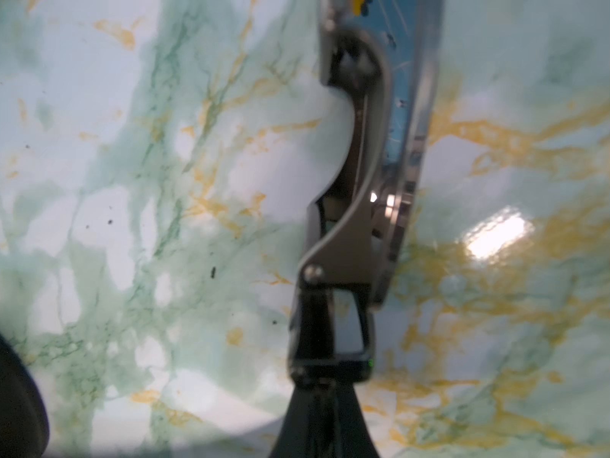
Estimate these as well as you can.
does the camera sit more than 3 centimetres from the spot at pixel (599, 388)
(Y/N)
Y
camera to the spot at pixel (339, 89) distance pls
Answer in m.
The camera is 0.073 metres from the spot at pixel (339, 89).
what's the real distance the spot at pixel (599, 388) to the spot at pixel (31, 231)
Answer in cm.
Roughly 22.8 centimetres in a straight line.
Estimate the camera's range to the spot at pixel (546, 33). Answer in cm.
Its depth is about 5.7 centimetres.
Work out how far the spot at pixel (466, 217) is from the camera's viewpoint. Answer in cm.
The depth is 7.2 centimetres.
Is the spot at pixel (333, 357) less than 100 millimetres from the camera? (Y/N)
Y
